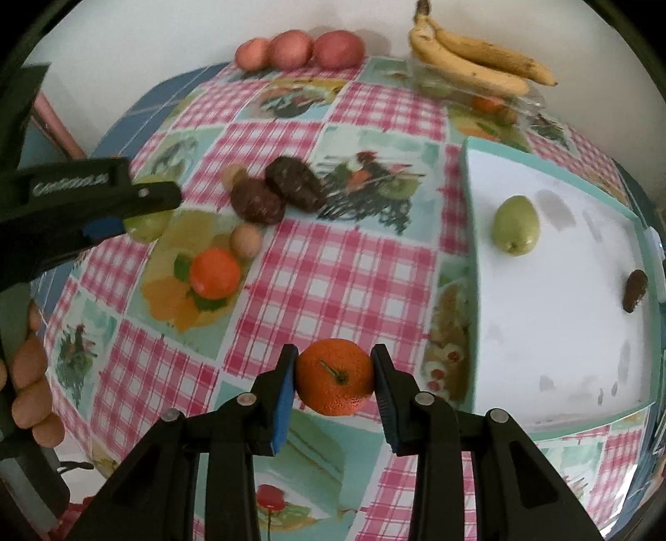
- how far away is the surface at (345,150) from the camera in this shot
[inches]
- 8.5 inches.
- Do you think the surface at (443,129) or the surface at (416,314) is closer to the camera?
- The surface at (416,314).
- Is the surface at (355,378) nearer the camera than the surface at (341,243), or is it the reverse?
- The surface at (355,378).
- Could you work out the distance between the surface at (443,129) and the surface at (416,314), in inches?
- 7.9 inches.
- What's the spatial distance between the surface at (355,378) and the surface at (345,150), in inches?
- 7.9 inches.
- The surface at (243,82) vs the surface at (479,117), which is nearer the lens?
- The surface at (479,117).
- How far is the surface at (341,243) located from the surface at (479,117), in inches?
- 10.1 inches.
